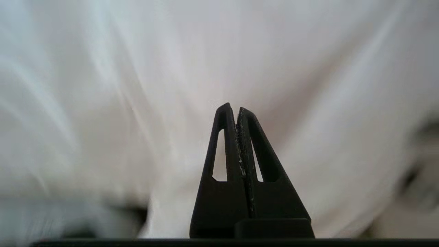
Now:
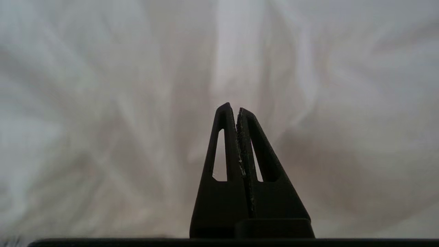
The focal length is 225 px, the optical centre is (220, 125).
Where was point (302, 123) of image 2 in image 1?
[136, 52]
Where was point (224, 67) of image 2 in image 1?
[82, 25]
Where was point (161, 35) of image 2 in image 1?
[29, 10]
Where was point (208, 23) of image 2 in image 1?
out of view
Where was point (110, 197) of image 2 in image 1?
[20, 137]
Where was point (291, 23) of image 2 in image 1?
out of view
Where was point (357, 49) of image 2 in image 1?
out of view
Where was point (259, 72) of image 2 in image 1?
[101, 20]
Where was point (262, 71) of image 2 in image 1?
[102, 18]
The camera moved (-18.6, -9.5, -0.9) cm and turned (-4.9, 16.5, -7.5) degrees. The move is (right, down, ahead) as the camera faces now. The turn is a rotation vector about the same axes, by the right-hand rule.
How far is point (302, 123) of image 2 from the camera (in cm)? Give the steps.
Same point in image 1: (136, 52)
Lens distortion: small
With the camera's turn undone = (136, 52) rotated by (4.9, -16.5, 7.5) degrees = (60, -2)
Parallax in x = 60 - 302 = -242 px
Pixels from centre = 60 - 220 = -160 px
Depth = (focal length * move right - pixels from centre * move ahead) / parallax = (225 * (-18.6) - (-160) * (-0.9)) / (-242) = (-4185 - 144) / (-242) = -4329 / (-242) = 17.9 cm
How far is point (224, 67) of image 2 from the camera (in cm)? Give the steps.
Same point in image 1: (82, 25)
Lens distortion: small
With the camera's turn undone = (82, 25) rotated by (4.9, -16.5, 7.5) degrees = (-20, -59)
Parallax in x = -20 - 224 = -244 px
Pixels from centre = -20 - 220 = -240 px
Depth = (focal length * move right - pixels from centre * move ahead) / parallax = (225 * (-18.6) - (-240) * (-0.9)) / (-244) = (-4185 - 216) / (-244) = -4401 / (-244) = 18.0 cm
